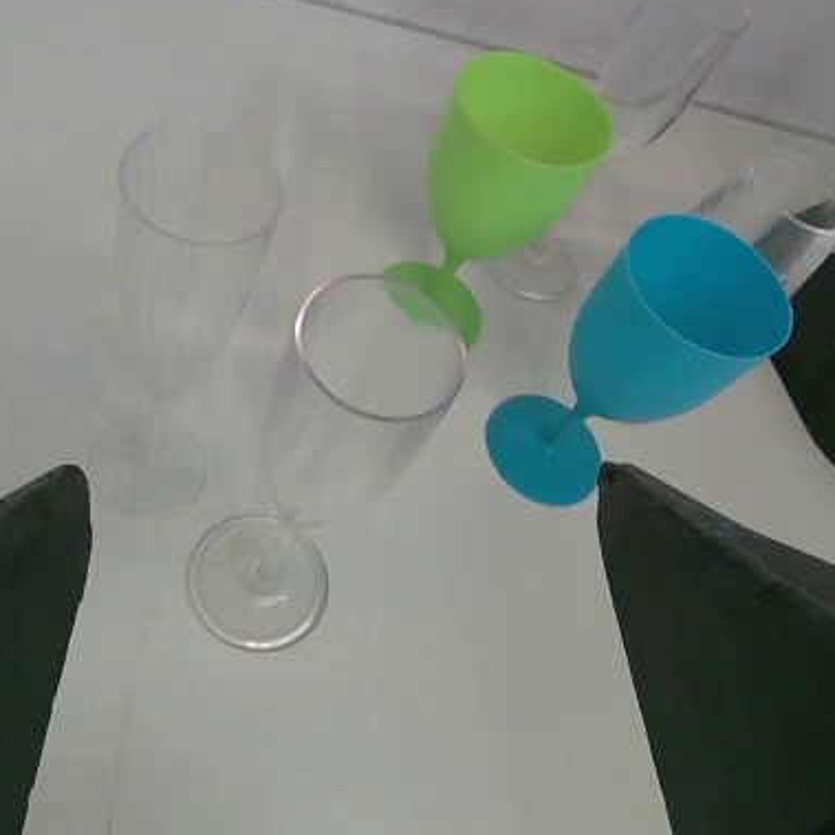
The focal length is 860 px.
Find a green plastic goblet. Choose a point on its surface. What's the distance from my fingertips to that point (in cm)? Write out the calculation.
Where the fingertips would meet: pixel (341, 487), depth ≈ 14.9 cm
Green plastic goblet: pixel (527, 131), depth ≈ 45.9 cm
Ahead = object depth − fingertip depth = 45.9 − 14.9 = 31.0 cm
Right of the fingertips ≈ 9.5 cm
Down from the fingertips ≈ -15.2 cm
Straight-line distance = √(ahead² + right² + down²) = √(31.0² + 9.5² + (-15.2)²) = 35.8 cm
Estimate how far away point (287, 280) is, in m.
0.536
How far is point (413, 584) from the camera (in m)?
0.448
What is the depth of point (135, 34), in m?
0.626
